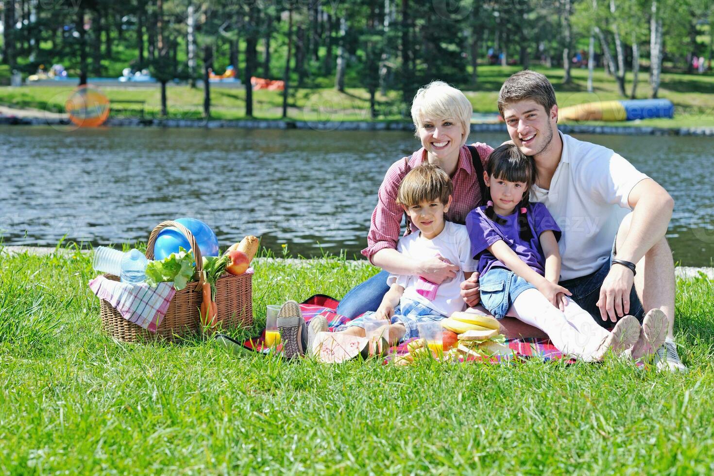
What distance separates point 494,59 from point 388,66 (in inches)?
1080

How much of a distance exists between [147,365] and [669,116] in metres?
38.0

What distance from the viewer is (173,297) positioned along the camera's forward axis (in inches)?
171

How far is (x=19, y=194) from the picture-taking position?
1424 centimetres

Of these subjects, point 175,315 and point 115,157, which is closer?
point 175,315

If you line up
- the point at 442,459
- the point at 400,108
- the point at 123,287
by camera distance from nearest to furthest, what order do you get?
the point at 442,459 < the point at 123,287 < the point at 400,108

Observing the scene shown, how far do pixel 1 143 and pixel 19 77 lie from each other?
21.4 metres

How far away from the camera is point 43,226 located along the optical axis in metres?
11.2

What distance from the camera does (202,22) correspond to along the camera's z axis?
1603 inches

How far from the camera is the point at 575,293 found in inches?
177

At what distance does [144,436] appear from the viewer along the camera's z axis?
292 centimetres

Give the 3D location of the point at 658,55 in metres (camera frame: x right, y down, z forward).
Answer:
(17.08, -10.35, 41.88)

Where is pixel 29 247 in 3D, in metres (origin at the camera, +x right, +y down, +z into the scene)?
(-3.20, 0.10, 7.23)

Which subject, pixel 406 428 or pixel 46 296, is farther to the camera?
pixel 46 296

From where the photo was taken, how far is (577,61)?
68.6 meters

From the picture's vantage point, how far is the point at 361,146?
2636cm

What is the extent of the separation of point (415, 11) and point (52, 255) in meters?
33.5

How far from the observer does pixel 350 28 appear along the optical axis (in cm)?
3847

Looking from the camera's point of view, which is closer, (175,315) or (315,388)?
(315,388)

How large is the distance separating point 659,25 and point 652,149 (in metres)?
19.6

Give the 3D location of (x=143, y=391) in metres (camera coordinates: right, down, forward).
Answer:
(-0.98, 0.70, 3.38)

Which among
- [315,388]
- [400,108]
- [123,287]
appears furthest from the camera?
[400,108]

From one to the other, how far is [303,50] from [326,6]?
5.94m
